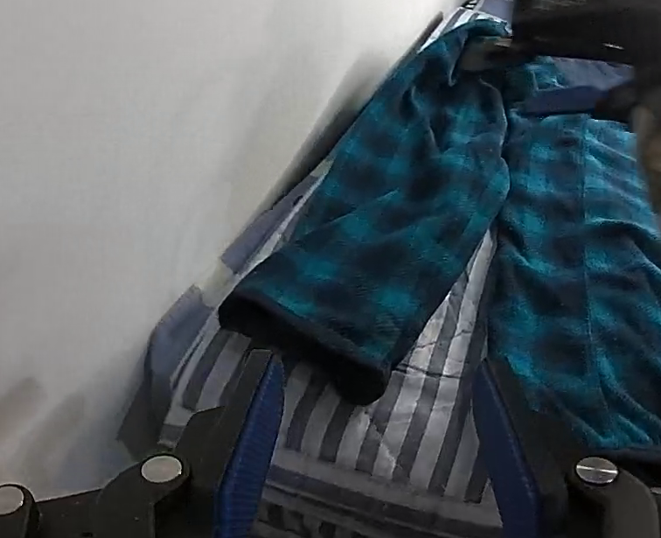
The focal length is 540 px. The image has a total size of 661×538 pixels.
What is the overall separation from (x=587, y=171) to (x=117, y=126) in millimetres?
441

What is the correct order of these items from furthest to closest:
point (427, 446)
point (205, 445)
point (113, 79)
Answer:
point (427, 446)
point (113, 79)
point (205, 445)

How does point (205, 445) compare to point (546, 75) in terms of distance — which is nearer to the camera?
point (205, 445)

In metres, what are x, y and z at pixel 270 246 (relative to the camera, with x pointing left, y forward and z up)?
(0.048, 0.427, 0.018)

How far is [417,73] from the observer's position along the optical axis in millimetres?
561

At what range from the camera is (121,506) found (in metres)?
0.072

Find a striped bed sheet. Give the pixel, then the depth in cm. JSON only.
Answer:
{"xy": [371, 431], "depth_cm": 33.2}

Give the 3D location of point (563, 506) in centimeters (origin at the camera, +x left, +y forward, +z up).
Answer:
(-3.5, 7.1, -3.7)

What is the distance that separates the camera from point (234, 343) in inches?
14.16

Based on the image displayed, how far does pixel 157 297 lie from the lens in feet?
1.172

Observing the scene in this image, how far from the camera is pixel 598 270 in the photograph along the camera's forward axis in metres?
0.402

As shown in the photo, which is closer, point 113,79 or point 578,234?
point 113,79

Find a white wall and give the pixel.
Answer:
(65, 73)

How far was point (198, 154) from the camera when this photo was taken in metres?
0.344

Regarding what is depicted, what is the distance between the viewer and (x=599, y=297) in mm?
382

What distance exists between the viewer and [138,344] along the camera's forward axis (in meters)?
0.353

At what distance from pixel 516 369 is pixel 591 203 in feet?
0.708

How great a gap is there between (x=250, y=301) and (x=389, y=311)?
0.093 meters

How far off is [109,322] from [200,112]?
5.61 inches
